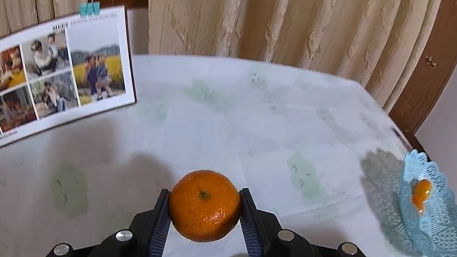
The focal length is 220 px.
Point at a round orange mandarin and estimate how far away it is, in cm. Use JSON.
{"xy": [204, 206], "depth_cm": 10.0}
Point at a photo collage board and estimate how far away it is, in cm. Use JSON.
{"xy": [42, 90], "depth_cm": 21.6}
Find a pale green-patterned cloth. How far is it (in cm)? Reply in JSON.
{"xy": [242, 124], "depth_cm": 29.8}
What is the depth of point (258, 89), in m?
0.369
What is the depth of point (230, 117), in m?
0.306
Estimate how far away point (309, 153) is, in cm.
27.8
